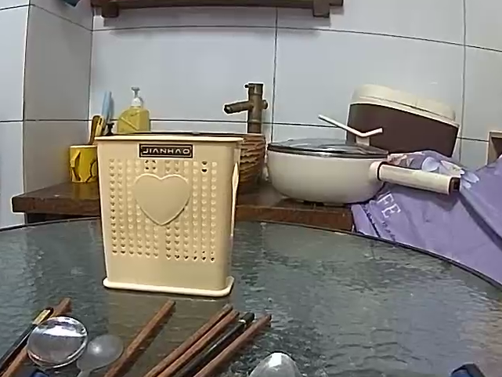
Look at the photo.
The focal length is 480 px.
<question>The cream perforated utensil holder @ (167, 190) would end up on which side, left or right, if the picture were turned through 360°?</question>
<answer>left</answer>
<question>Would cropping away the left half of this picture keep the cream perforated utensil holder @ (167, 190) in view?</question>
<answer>no</answer>
